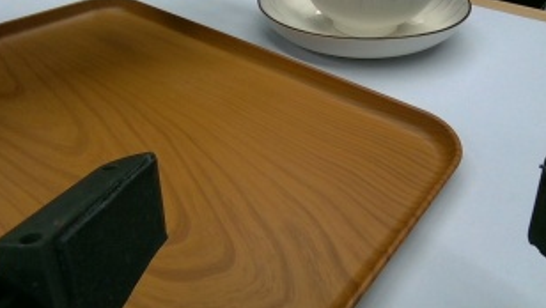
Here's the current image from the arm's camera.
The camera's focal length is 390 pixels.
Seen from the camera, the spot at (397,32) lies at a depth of three hundred eighty-three millimetres.
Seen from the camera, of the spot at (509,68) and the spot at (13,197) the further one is the spot at (509,68).
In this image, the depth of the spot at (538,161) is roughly two hundred fifty-one millimetres.
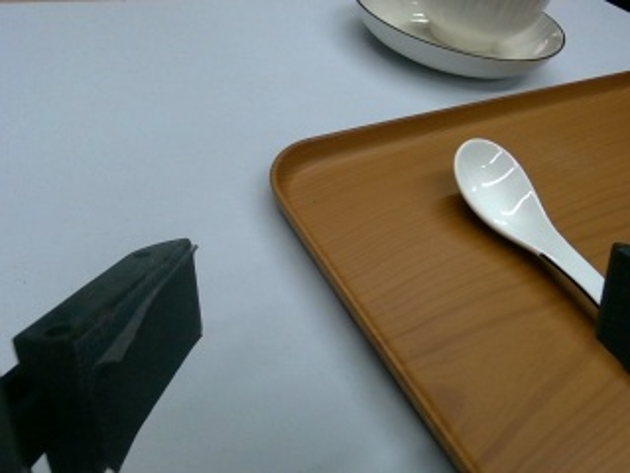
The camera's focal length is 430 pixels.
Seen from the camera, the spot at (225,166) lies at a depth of two hundred sixty-seven millimetres.
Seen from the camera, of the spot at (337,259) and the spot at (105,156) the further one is the spot at (105,156).
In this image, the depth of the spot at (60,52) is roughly three hundred thirty-eight millimetres.
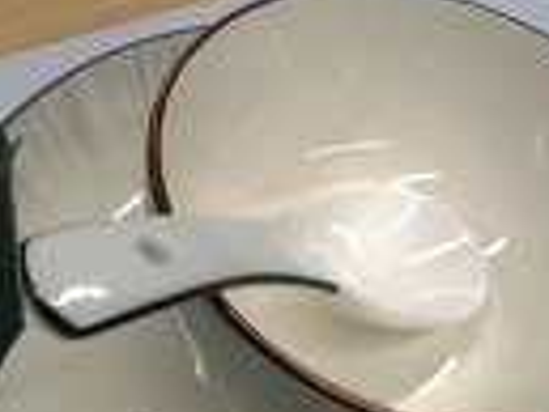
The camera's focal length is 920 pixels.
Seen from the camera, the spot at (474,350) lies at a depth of two hundred thirty-six millimetres.
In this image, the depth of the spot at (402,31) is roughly two hundred sixty-one millimetres.
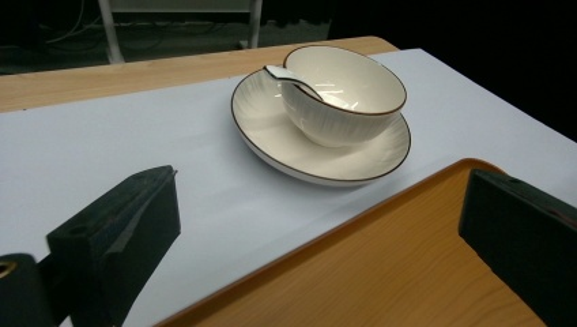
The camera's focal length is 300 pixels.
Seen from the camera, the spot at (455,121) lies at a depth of four hundred thirty-two millimetres.
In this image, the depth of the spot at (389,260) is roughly two hundred forty-four millimetres.
